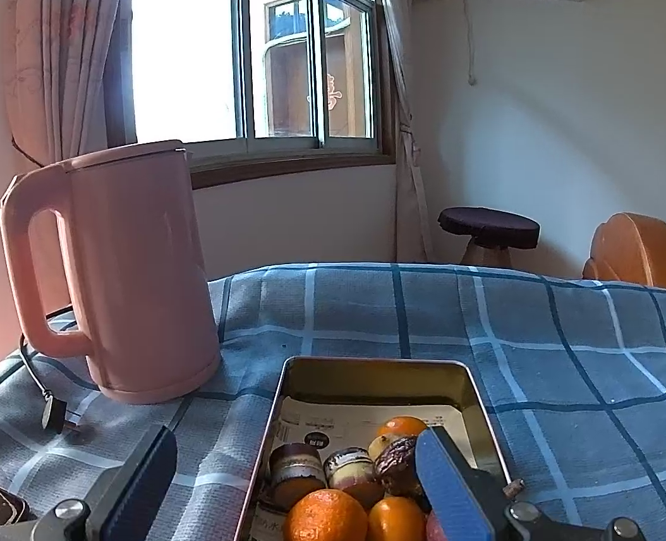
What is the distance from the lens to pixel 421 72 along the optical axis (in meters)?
2.48

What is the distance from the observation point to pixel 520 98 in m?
2.21

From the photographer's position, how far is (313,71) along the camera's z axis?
179.0 cm

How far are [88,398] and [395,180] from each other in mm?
2453

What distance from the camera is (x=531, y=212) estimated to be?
2.40 m

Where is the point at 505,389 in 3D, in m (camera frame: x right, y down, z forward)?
(0.172, 0.110, 0.342)

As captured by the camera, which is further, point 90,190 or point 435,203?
point 435,203

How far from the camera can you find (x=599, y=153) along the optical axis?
2017 mm

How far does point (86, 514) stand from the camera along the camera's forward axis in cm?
5.9

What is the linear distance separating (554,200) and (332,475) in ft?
8.62

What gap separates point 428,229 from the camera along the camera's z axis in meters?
2.66

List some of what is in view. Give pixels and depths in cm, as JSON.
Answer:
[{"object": "orange", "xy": [325, 528], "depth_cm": 16.4}]

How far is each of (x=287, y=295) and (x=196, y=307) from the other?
128 mm

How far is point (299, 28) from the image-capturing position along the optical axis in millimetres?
1683

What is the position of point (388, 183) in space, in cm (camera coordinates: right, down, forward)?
(36.1, -56.6, 246.6)

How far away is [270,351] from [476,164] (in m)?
2.51

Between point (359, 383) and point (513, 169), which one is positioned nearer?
point (359, 383)

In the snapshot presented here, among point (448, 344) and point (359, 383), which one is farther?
point (448, 344)
